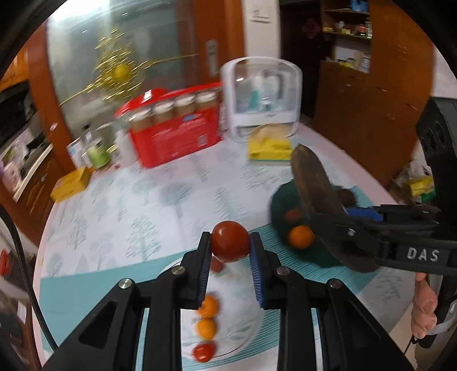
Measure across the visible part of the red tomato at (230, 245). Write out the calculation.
Real size ≈ 2.8 cm
Opposite edges: (230, 220), (230, 262)
Apparent size = 262 - 220 = 42 px
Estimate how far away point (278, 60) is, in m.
0.45
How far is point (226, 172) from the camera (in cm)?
48.6
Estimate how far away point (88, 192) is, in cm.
47.0
